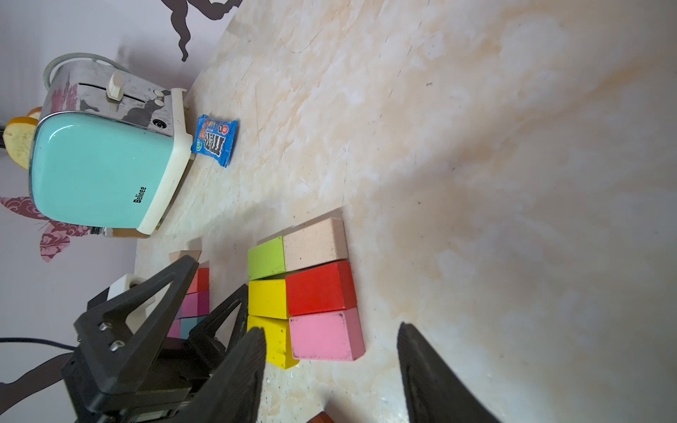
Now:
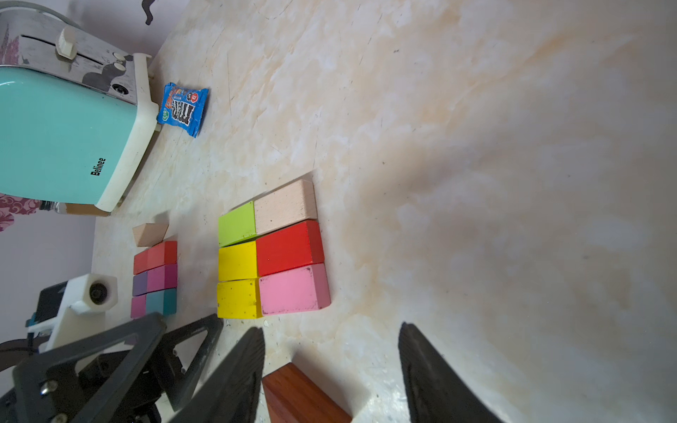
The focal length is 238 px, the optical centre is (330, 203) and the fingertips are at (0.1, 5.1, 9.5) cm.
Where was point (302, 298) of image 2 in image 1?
[334, 346]
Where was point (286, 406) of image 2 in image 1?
out of view
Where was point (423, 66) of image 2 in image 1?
[460, 100]
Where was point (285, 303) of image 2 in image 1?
[316, 349]
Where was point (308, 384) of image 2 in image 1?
out of view
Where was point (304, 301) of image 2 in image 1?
[337, 350]
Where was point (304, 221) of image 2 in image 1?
[334, 261]
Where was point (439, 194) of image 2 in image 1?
[486, 241]
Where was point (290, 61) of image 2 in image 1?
[316, 94]
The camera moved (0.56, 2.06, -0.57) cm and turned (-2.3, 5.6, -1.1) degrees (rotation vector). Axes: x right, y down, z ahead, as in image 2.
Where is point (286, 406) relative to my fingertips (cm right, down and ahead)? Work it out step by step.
In image 1: out of view, so can't triangulate
Depth by eye: about 15.1 cm
Right of the camera: about -2.8 cm
Down from the camera: about 12.1 cm
From the fingertips = (right, down, depth) - fingertips = (-2.8, 12.1, 15.1) - (0.1, 5.1, 9.5) = (-2.9, 7.0, 5.6) cm
Would closing now pinch that exact spot? no
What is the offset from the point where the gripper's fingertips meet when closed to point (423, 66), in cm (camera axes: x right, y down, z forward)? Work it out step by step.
In image 1: (460, 100)
Lens distortion: small, but non-square pixels can throw off triangulation
Depth by eye: about 15.6 cm
Right of the camera: about 6.1 cm
Down from the camera: about -8.4 cm
From the fingertips = (right, down, depth) - fingertips = (6.1, -8.4, 15.6) - (0.1, 5.1, 9.5) = (6.0, -13.5, 6.1) cm
Would closing now pinch that exact spot? no
